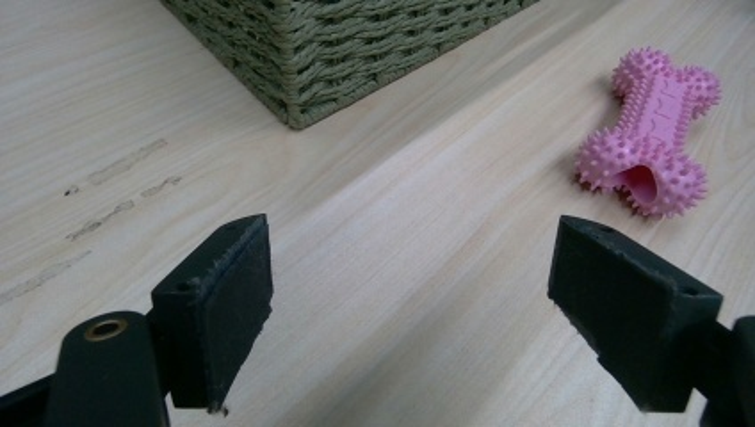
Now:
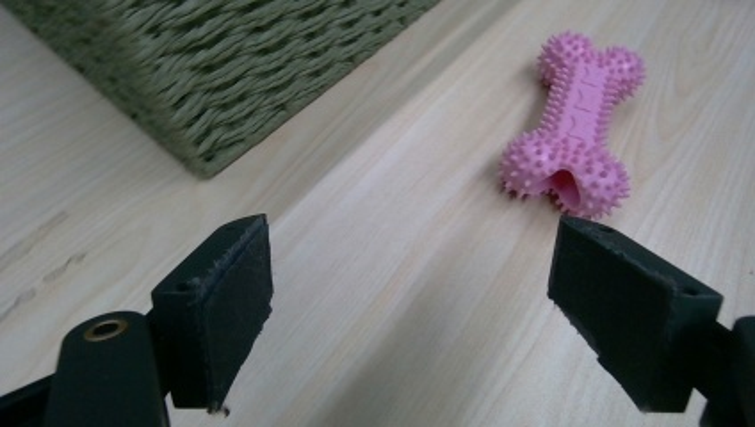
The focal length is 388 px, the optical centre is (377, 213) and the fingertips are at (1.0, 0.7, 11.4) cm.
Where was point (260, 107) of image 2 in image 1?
[357, 72]
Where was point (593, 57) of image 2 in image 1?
[672, 73]
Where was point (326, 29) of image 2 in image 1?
[427, 11]
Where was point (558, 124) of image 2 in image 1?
[639, 125]
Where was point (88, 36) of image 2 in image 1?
out of view
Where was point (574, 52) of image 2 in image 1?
[654, 66]
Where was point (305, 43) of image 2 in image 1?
[408, 19]
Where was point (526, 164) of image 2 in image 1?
[607, 154]
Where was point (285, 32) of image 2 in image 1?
[397, 4]
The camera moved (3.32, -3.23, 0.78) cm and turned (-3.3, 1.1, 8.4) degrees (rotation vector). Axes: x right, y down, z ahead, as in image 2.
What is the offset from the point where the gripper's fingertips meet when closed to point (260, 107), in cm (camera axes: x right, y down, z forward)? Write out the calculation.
Match in image 1: (357, 72)
Lens distortion: small
Corrected for the turn = (357, 72) rotated by (3.3, -1.1, -8.4) degrees = (326, 51)
Disparity in x = 326 - 260 = 66 px
Pixels from centre = 326 - 377 = -51 px
Depth = (focal length * move right - pixels from centre * move ahead) / disparity = (388 * 3.32 - (-51) * 0.78) / 66 = (1288.16 - (-39.78)) / 66 = 1327.94 / 66 = 20.1 cm
Right of the camera = (x - centre x) * depth / focal length = (260 - 377) * 20.1 / 388 = -6.1 cm
Down from the camera = (y - centre y) * depth / focal length = (107 - 213) * 20.1 / 388 = -5.5 cm
Offset = (right, down, depth) - fingertips = (-6.1, -5.5, 20.1) - (1.0, 0.7, 11.4) = (-7.1, -6.2, 8.7) cm
Between the fingers? no
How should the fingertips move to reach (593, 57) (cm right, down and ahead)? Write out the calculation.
Match in image 1: (672, 73)
Lens distortion: small
Corrected for the turn = (672, 73) rotated by (3.3, -1.1, -8.4) degrees = (642, 7)
Disparity in y = 7 - 57 = -50 px
Pixels from centre = 7 - 213 = -206 px
Depth = (focal length * move down - pixels from centre * move ahead) / disparity = (388 * (-3.23) - (-206) * 0.78) / (-50) = (-1253.24 - (-160.68)) / (-50) = -1092.56 / (-50) = 21.9 cm
Right of the camera: about 12.4 cm
Down from the camera: about -8.9 cm
Offset = (right, down, depth) - fingertips = (12.4, -8.9, 21.9) - (1.0, 0.7, 11.4) = (11.4, -9.6, 10.5) cm
Between the fingers? no
